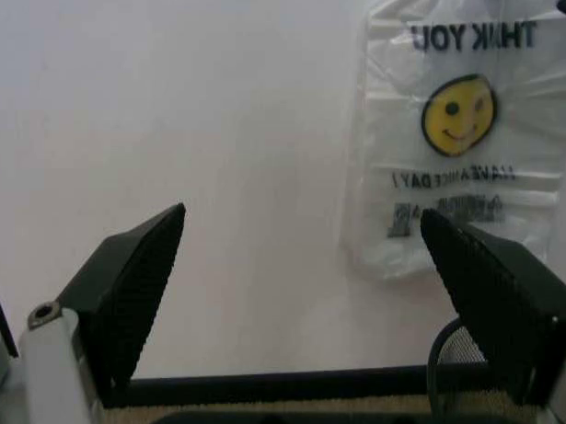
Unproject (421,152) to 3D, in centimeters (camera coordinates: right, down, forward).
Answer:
(20.1, -6.5, 44.1)

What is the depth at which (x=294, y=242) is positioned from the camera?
0.508 meters

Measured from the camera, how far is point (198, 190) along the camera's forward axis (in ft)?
1.573

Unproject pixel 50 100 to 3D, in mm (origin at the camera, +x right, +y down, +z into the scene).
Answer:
(-346, -124, 436)

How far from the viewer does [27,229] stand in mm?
491

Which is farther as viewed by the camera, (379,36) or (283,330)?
(283,330)

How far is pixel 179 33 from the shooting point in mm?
418

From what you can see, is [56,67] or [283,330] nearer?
[56,67]

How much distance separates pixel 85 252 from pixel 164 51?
29.2 cm

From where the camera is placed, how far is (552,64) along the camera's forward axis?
414mm

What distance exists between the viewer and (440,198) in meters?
0.470

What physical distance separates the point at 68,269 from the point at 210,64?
36.6 cm

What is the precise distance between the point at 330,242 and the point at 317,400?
25.7 centimetres

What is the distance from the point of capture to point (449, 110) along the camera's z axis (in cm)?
42.6

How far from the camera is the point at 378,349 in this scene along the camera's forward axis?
57.5cm

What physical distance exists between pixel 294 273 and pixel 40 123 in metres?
0.435

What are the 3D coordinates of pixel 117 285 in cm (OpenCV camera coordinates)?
(-4.6, 1.5, 8.1)

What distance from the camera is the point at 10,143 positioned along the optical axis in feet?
1.481

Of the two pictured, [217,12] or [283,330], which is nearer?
[217,12]

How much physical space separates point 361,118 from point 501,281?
1.226 ft

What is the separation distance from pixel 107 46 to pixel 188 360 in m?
0.425
